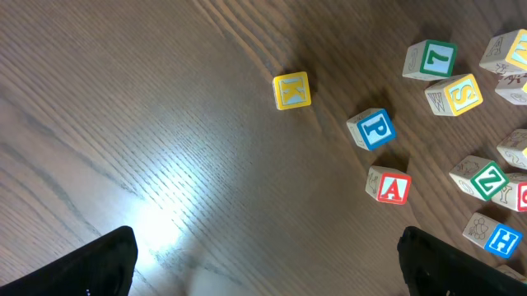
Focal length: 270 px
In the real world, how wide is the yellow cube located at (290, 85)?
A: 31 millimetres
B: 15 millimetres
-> A
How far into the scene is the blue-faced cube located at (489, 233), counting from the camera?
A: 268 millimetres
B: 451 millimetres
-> A
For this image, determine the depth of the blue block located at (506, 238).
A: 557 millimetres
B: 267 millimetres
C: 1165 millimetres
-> B
